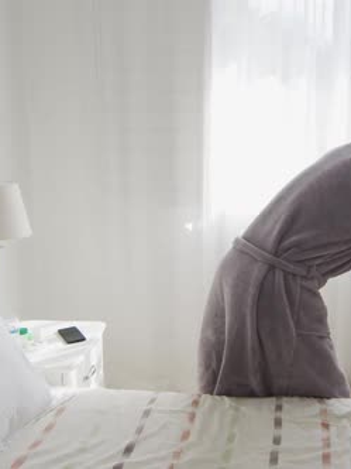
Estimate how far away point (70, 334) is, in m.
2.21
